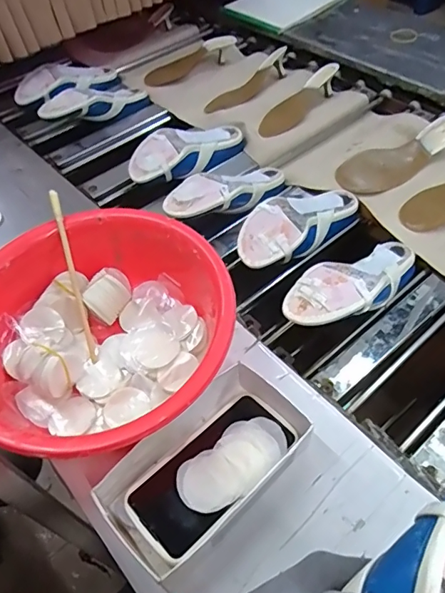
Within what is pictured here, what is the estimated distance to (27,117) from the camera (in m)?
1.023

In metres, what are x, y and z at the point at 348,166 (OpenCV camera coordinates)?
(0.212, -0.219, 0.789)

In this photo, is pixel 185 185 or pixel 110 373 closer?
pixel 110 373

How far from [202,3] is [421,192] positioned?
0.882 meters

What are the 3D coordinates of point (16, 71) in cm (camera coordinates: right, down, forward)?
(-46.8, -51.2, 106.8)

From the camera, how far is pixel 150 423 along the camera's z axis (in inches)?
15.56

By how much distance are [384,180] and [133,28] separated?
82.5 centimetres

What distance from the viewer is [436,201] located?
2.465ft

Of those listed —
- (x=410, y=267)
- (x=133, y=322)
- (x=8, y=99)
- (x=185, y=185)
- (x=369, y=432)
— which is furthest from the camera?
(x=8, y=99)

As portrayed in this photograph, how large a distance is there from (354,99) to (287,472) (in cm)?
79.1

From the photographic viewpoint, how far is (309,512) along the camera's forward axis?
1.440ft

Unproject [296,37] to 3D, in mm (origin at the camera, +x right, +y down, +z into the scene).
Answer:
(173, -608, 1102)

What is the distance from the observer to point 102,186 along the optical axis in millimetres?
836

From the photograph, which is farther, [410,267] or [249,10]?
[249,10]

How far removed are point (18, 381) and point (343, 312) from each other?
1.219 ft

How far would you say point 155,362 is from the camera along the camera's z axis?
1.702 feet

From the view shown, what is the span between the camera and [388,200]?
75.8 cm

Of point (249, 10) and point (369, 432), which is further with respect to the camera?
point (249, 10)

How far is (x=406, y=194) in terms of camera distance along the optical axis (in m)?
0.768

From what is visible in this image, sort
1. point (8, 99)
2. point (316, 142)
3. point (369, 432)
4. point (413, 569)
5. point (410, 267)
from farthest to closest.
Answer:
point (8, 99)
point (316, 142)
point (410, 267)
point (369, 432)
point (413, 569)

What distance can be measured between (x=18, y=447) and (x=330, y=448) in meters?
0.291

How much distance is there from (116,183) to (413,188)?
51.0cm

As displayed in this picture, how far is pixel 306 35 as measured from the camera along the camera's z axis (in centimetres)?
110.0
